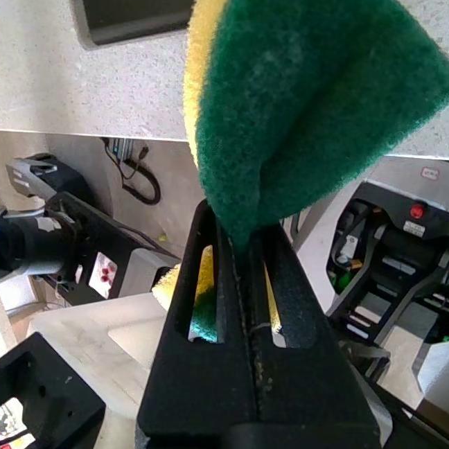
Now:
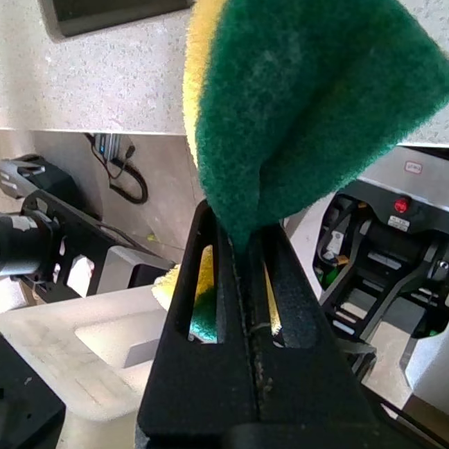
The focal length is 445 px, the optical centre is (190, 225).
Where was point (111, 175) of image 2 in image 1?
[124, 176]
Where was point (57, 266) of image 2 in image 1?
[79, 267]
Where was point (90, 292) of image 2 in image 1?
[113, 294]
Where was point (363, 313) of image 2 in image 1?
[377, 317]
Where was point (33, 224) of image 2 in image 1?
[57, 226]
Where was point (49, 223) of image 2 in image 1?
[72, 224]
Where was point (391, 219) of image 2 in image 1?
[406, 224]
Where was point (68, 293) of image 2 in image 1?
[91, 294]
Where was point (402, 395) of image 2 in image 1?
[413, 400]
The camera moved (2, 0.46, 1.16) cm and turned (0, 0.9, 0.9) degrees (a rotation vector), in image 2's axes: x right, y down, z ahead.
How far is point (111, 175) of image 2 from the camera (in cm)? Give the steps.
Match in image 1: (124, 176)
Lens distortion: small
With the camera's turn undone = (124, 176) rotated by (0, -0.9, -0.9) degrees = (116, 177)
Parallax in x = 116 − 111 = 5 px, too small to triangulate
Depth by eye ≈ 201.6 cm
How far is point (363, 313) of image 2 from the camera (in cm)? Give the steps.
Match in image 1: (377, 317)
Lens distortion: small
With the camera's turn undone = (377, 317) rotated by (0, -0.9, -0.9) degrees = (370, 314)
Parallax in x = 370 − 363 = 7 px, too small to triangulate
Depth by eye ≈ 93.7 cm
